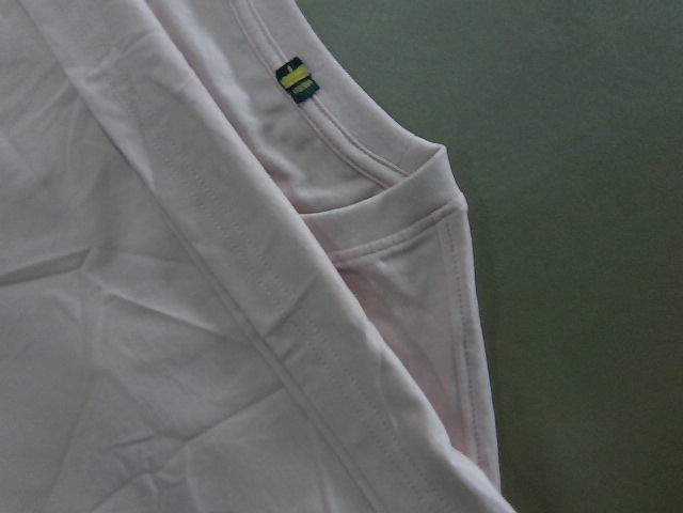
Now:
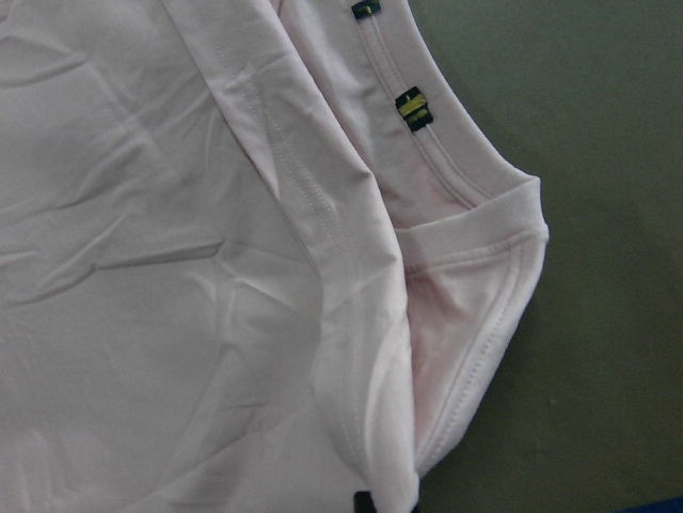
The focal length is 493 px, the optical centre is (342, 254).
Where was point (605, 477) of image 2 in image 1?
out of view
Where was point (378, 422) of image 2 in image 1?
out of view
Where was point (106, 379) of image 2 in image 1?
out of view
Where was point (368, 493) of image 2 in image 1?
out of view
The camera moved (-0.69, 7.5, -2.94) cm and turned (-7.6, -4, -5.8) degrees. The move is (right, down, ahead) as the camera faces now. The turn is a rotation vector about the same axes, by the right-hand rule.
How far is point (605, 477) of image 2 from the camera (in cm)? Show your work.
In image 1: out of view, so can't triangulate
Depth ≈ 21.6 cm
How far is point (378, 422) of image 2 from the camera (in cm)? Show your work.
In image 1: out of view, so can't triangulate
Depth ≈ 15.8 cm
